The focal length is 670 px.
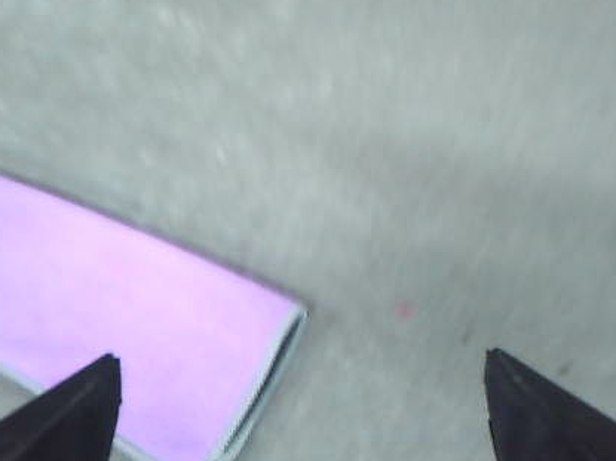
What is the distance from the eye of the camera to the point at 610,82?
421 mm

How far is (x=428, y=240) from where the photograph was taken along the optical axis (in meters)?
0.40

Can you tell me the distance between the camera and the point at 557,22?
44.2cm

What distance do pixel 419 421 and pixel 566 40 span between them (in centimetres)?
26.0

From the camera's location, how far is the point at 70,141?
1.511 ft

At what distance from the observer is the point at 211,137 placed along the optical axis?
447 mm

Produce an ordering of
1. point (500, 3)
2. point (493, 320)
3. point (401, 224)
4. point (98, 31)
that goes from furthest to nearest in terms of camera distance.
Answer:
point (98, 31), point (500, 3), point (401, 224), point (493, 320)

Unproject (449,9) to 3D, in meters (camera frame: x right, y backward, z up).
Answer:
(0.096, -0.456, 0.151)

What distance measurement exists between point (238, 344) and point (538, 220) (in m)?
0.19

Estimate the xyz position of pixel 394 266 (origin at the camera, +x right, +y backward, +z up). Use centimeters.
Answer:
(5.1, -39.9, -2.1)

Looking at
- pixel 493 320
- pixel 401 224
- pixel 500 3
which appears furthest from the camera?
pixel 500 3

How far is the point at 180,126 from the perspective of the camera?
1.485 ft

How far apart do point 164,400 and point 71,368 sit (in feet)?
0.20

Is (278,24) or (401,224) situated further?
(278,24)

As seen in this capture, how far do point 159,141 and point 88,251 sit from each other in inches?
3.48

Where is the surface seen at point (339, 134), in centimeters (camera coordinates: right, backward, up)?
(2.0, -43.4, 6.3)

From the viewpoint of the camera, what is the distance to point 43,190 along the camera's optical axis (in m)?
0.44

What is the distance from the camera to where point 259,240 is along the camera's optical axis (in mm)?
417

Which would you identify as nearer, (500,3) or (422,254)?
(422,254)

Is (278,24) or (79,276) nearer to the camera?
(79,276)

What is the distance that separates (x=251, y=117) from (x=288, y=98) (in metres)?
0.03

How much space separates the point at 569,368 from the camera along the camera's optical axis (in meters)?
0.36

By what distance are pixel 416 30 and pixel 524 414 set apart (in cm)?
38.8
